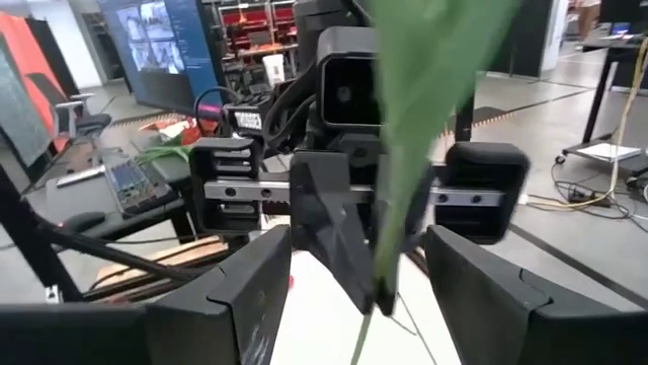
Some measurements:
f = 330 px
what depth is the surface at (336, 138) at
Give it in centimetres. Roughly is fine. It's roughly 19 cm from the lens.
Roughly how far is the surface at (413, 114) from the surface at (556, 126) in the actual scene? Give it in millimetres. About 4580 mm, straight-line.
